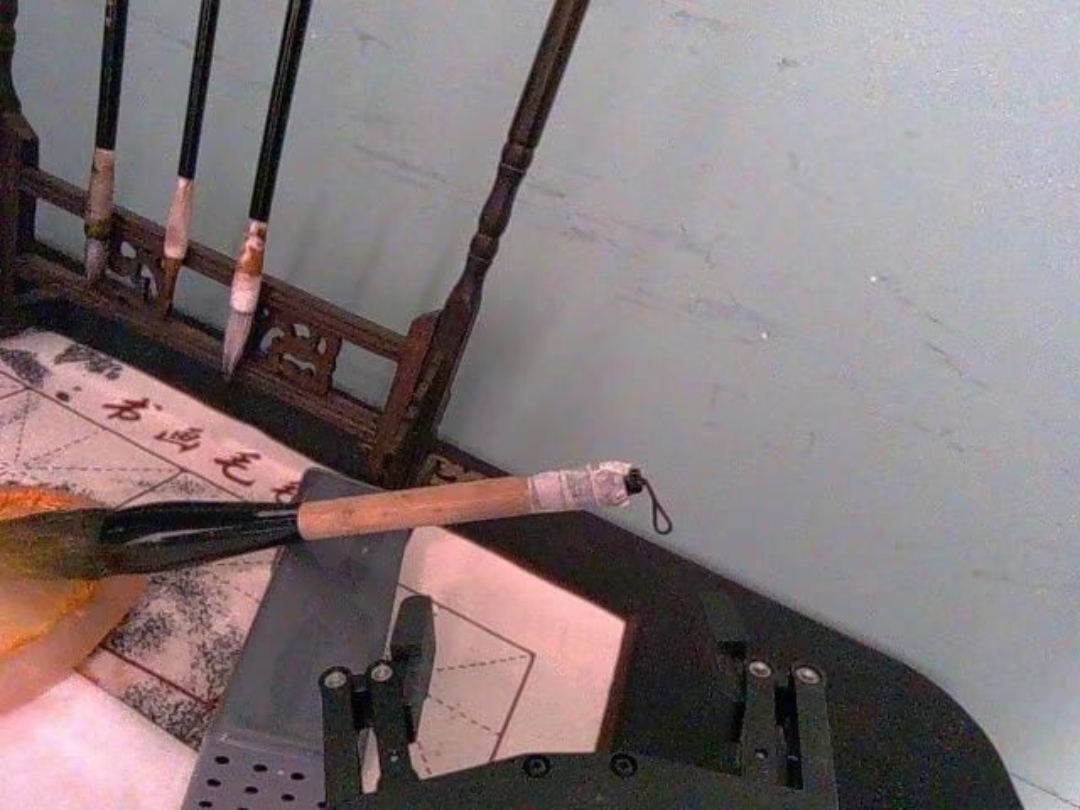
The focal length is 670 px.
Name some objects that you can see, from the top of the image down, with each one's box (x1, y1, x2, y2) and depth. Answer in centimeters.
1. large calligraphy brush: [223, 0, 312, 380], 30.6 cm
2. dark wooden brush rack: [0, 0, 587, 488], 32.9 cm
3. large calligraphy brush: [84, 0, 128, 282], 31.3 cm
4. large calligraphy brush: [159, 0, 219, 312], 31.0 cm
5. large calligraphy brush: [0, 462, 670, 579], 23.2 cm
6. dark gray plastic tray: [182, 469, 408, 810], 22.3 cm
7. orange round dish: [0, 488, 147, 714], 22.9 cm

